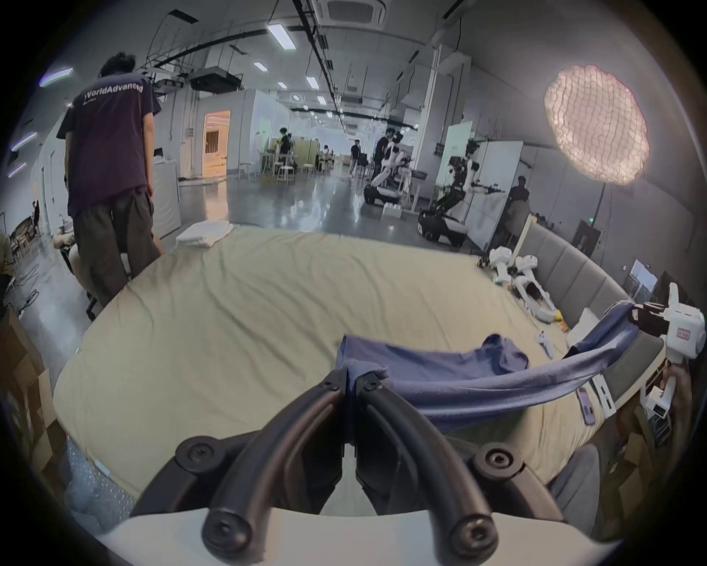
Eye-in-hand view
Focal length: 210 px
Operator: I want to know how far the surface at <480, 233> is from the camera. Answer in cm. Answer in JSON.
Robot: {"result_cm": 280.0}
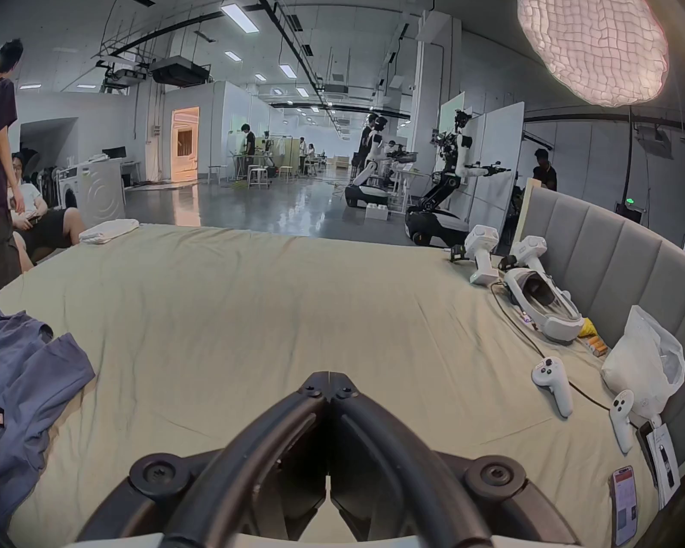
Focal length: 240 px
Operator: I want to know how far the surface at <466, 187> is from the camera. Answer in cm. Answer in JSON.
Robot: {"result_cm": 321.4}
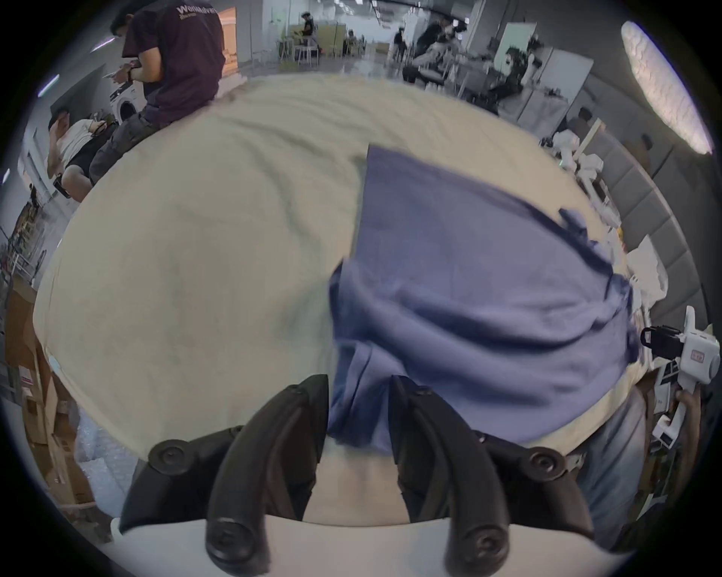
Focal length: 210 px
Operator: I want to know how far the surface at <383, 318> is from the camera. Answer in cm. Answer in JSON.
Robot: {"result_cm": 15.9}
